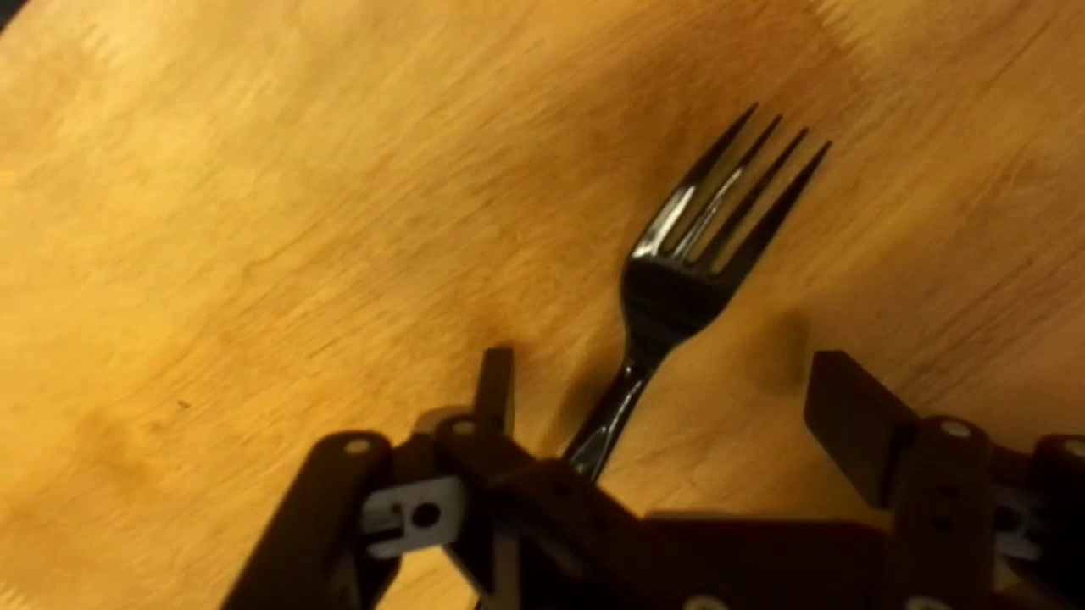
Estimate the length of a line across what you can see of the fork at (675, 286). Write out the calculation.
Actual size ≈ 2.7 cm
Endpoints: (630, 255), (717, 316)
Apparent size = √((717 − 630)² + (316 − 255)²) = 106 px
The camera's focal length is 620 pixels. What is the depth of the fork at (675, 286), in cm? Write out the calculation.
Distance from the camera = focal length × actual size / apparent size = 620 × 2.7 / 106 = 15.8 cm
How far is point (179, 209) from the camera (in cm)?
15.2
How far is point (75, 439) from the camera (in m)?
0.168
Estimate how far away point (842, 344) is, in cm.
16.6
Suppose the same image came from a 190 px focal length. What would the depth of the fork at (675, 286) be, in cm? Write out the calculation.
Distance from the camera = focal length × actual size / apparent size = 190 × 2.7 / 106 = 4.8 cm
